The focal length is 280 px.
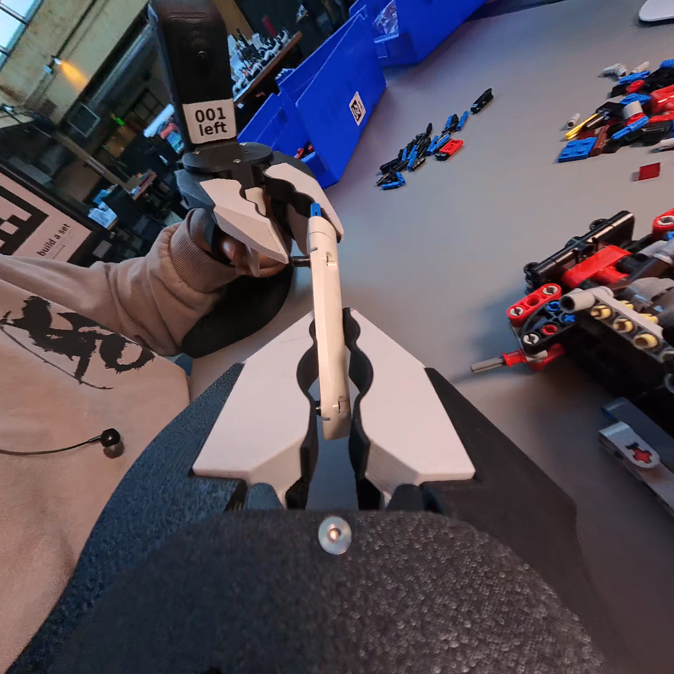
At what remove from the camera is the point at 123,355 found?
289 millimetres

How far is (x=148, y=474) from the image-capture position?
0.205 ft

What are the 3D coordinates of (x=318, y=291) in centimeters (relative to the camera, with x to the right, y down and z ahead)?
(-0.8, -2.0, 12.1)

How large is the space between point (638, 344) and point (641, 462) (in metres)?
0.039

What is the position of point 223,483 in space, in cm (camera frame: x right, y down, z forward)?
(-2.5, 3.2, 6.1)

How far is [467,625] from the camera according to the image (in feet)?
0.132

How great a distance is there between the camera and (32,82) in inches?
176.48

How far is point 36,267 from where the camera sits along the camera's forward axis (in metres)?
0.300

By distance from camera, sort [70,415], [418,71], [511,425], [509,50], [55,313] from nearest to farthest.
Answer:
1. [511,425]
2. [70,415]
3. [55,313]
4. [509,50]
5. [418,71]

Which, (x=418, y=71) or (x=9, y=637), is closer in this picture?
(x=9, y=637)

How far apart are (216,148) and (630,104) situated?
0.290m

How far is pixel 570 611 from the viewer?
1.72 inches

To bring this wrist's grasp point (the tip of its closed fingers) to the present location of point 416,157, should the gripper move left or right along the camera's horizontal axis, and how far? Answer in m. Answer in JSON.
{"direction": "right", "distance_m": 0.087}

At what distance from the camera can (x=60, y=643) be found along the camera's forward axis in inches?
1.61

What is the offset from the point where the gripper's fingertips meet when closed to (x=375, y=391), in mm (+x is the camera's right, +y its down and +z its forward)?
(11, 31, -68)

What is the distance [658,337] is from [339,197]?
35.3cm

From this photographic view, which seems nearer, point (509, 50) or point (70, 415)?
point (70, 415)

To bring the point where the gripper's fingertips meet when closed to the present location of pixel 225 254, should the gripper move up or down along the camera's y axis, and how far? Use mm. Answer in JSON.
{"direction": "up", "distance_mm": 50}

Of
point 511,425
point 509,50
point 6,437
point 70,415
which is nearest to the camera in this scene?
point 511,425

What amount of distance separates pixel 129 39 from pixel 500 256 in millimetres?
7394

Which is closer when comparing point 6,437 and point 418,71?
point 6,437

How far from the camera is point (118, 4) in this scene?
4.402 meters

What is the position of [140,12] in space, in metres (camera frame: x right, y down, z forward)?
(-3.110, -5.154, 4.486)

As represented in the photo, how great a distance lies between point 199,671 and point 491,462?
6.3cm

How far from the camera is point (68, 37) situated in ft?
14.427

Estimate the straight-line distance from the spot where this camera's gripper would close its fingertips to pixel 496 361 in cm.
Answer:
8.2

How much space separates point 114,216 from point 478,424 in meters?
3.924
